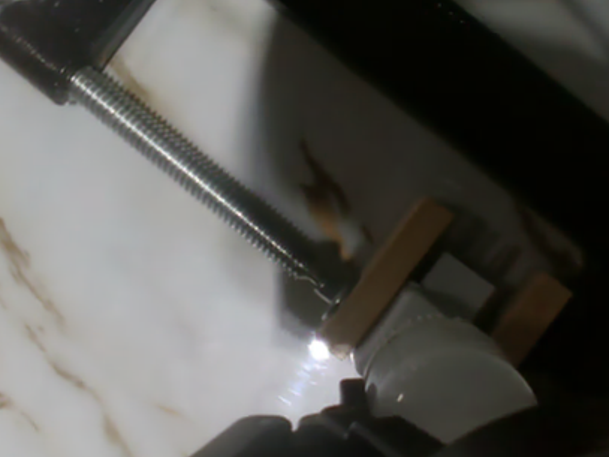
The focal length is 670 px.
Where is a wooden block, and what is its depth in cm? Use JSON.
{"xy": [428, 221], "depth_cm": 27.5}
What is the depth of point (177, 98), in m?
0.301
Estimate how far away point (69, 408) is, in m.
0.305
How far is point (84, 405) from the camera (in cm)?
30.5
